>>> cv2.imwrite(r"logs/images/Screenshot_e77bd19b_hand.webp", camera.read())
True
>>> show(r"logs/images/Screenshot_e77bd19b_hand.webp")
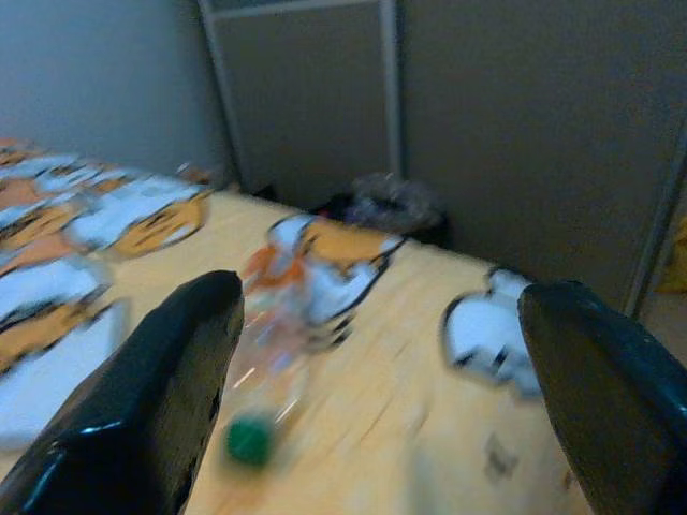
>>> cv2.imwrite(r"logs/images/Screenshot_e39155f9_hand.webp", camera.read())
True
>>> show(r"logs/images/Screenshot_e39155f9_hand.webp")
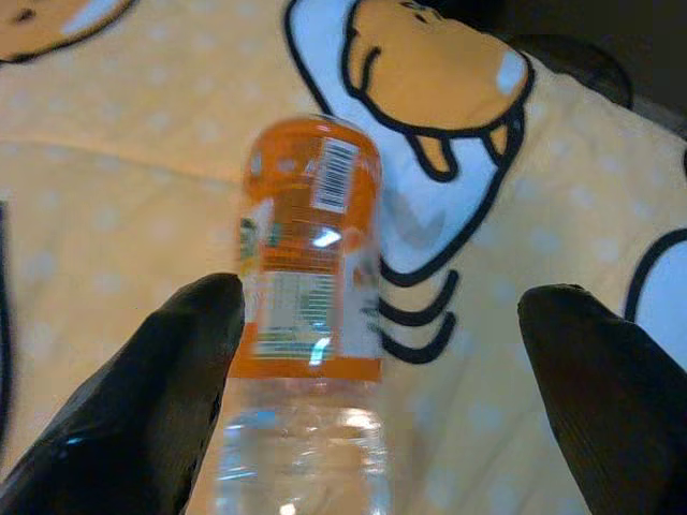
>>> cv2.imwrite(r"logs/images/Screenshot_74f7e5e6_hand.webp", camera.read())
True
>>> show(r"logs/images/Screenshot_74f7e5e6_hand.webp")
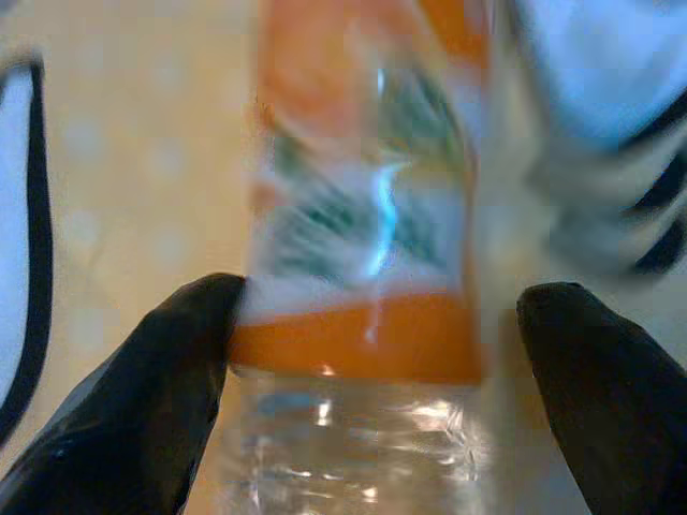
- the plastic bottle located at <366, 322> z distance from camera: 7.9 cm
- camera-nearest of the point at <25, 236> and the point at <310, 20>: the point at <310, 20>
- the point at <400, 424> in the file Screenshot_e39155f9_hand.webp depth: 16.3 cm
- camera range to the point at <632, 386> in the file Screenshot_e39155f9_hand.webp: 6.5 cm
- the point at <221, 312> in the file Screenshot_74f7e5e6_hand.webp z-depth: 8.2 cm
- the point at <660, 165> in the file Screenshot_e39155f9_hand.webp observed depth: 22.8 cm
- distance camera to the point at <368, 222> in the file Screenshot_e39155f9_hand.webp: 18.4 cm
